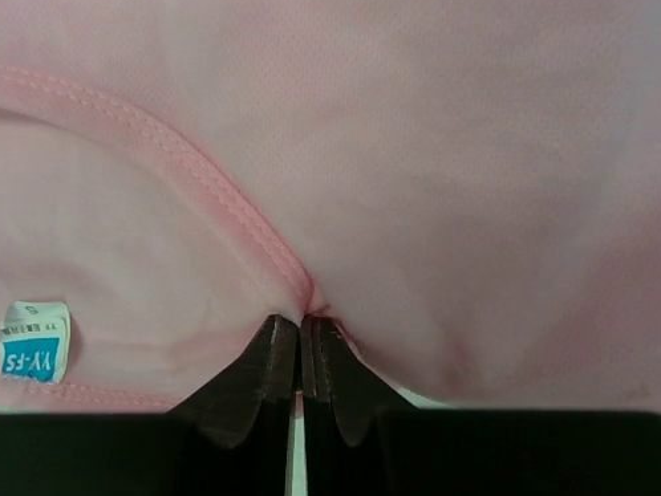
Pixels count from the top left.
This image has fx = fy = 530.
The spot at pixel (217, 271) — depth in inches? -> 6.3 in
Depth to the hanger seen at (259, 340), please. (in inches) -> The camera can't see the hanger from here.
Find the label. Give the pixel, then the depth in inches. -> (35, 342), 6.8 in
